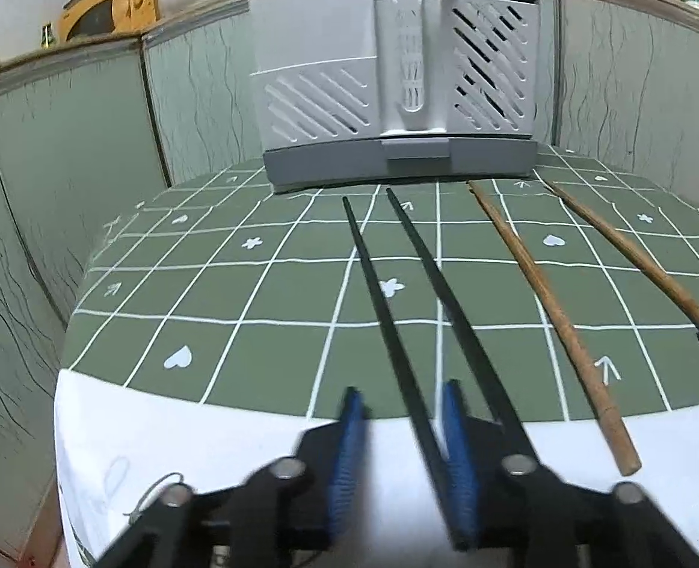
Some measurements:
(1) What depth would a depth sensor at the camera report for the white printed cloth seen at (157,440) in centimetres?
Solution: 12.3cm
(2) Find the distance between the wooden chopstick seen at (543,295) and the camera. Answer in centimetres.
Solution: 16.2cm
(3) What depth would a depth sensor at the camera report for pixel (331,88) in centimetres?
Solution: 27.0cm
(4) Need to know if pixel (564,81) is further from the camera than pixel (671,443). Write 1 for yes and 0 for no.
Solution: 1
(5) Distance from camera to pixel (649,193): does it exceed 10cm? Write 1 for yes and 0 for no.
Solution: 1
